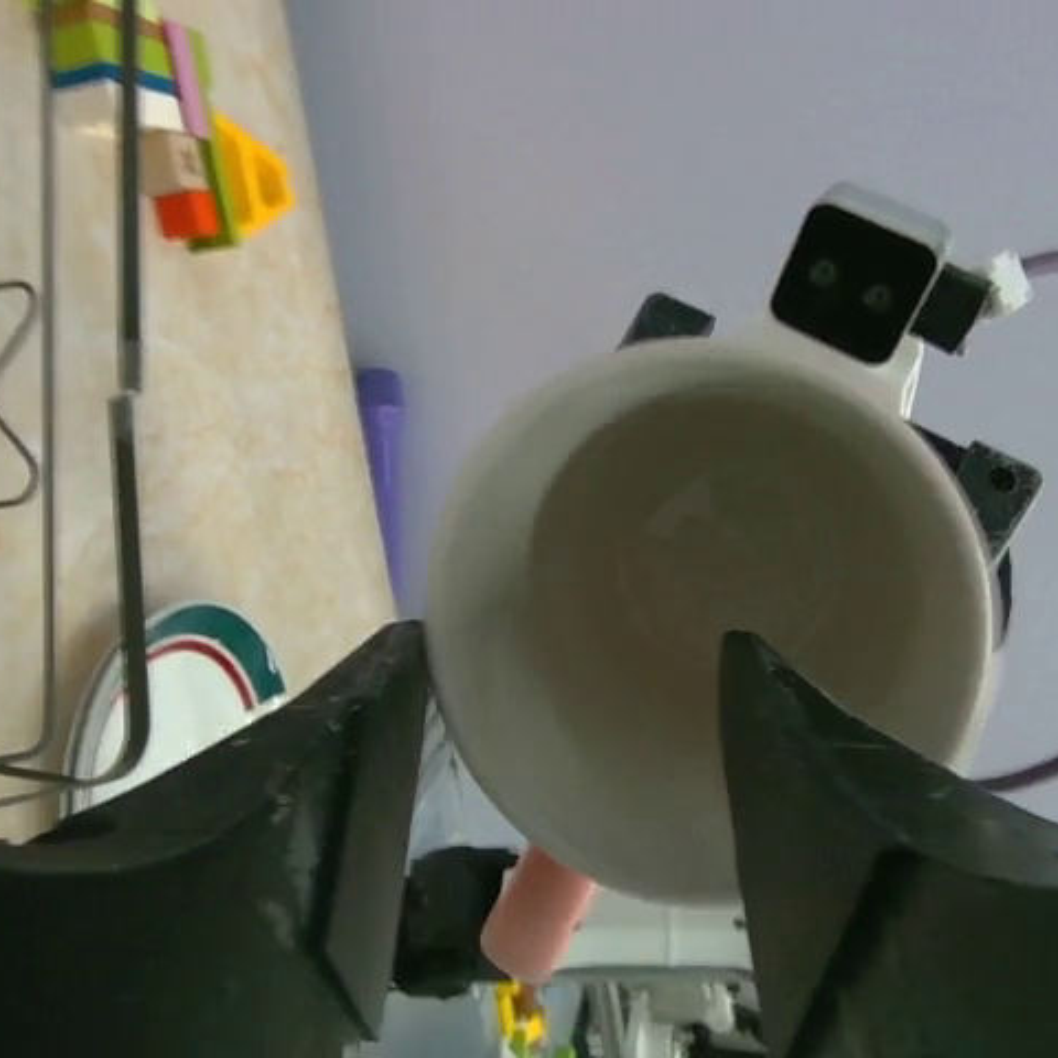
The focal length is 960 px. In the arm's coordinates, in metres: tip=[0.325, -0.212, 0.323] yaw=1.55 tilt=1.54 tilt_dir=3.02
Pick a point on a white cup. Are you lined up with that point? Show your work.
White cup: pixel (653, 530)
Where the gripper would land if lowered straight down: (566, 652)
Gap right in the picture ~ 0.009 m
Gap up in the picture ~ 0.027 m
Picture right, in the arm's axes = (cos(yaw), sin(yaw)) = (cos(1.55), sin(1.55)) = (0.021, 1.000)
Picture up, in the arm's axes = (-sin(yaw), cos(yaw)) = (-1.000, 0.021)
Move = gap right * picture right + gap up * picture up = 0.009 * (0.021, 1.000) + 0.027 * (-1.000, 0.021) = (-0.027, 0.010) m
Goal = tip + move = (0.325, -0.212) + (-0.027, 0.010) = (0.298, -0.202) m
Length of the move = sqrt((-0.027)**2 + 0.010**2) = 0.029 m
Lined up (within 0.02 m)? 0.029 >= 0.02, so no
